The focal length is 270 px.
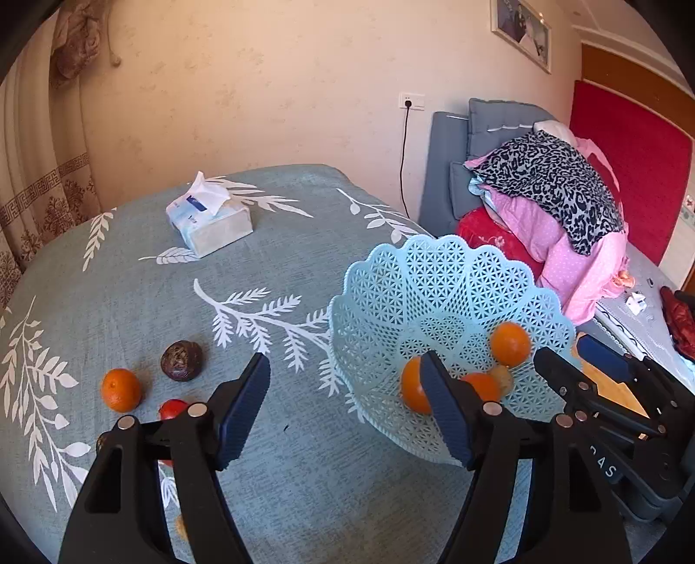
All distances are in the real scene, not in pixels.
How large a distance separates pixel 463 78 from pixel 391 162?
2.597 feet

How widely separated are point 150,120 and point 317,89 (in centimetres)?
71.8

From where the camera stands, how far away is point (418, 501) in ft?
0.440

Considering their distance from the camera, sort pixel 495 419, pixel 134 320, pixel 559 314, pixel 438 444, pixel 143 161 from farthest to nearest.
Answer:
pixel 143 161
pixel 134 320
pixel 559 314
pixel 438 444
pixel 495 419

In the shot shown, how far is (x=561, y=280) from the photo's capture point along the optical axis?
0.870 m

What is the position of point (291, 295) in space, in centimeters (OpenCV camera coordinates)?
(-5.6, 1.0, 28.0)

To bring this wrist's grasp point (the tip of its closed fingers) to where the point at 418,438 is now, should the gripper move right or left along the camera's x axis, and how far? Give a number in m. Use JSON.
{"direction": "right", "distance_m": 0.046}

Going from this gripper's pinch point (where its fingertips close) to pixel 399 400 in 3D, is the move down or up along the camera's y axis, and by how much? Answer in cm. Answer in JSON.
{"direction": "down", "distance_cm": 5.2}

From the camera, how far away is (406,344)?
236 mm

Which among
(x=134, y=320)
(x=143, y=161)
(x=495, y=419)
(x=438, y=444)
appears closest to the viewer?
(x=495, y=419)

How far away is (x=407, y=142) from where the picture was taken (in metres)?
1.305

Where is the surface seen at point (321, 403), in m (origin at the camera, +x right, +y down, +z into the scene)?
(-0.018, 0.091, 0.194)

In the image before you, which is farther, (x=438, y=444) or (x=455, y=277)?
(x=455, y=277)

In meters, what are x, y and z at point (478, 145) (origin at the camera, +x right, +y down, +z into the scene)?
(0.772, -0.813, 1.247)

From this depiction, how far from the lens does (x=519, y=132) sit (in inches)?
48.74

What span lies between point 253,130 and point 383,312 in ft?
3.432

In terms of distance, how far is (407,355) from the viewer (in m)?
0.227

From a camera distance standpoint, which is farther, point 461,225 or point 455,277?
point 461,225

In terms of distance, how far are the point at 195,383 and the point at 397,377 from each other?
6.84 inches

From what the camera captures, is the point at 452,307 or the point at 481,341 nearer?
the point at 481,341

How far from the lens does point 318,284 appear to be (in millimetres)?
294

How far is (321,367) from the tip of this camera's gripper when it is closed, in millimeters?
96

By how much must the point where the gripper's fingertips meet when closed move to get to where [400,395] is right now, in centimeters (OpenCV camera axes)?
(4.5, 5.1, 6.7)

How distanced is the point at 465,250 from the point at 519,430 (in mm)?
226

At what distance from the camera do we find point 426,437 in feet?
0.488

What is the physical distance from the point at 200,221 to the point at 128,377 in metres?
0.211

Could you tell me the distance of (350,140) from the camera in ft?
3.811
